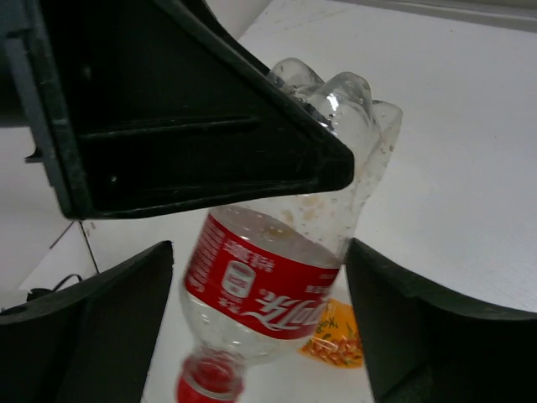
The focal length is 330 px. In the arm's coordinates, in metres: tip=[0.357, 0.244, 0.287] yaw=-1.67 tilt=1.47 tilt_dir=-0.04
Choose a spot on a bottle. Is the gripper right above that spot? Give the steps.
Bottle: pixel (267, 258)
Where the gripper would land: (258, 246)
Offset right in the image ≈ 0.018 m
Offset up in the image ≈ -0.020 m
Image right, in the arm's axes = (cos(yaw), sin(yaw)) = (cos(-1.67), sin(-1.67)) = (-0.099, -0.995)
Image up, in the arm's axes = (-sin(yaw), cos(yaw)) = (0.995, -0.099)
Move = offset right × image right + offset up × image up = 0.018 × (-0.099, -0.995) + (-0.020) × (0.995, -0.099) = (-0.022, -0.016) m
Goal = tip + move = (0.357, 0.244) + (-0.022, -0.016) = (0.335, 0.228) m
Distance to move = √((-0.022)² + (-0.016)²) = 0.027 m
Lined up (within 0.02 m)? 0.027 ≥ 0.02, so no
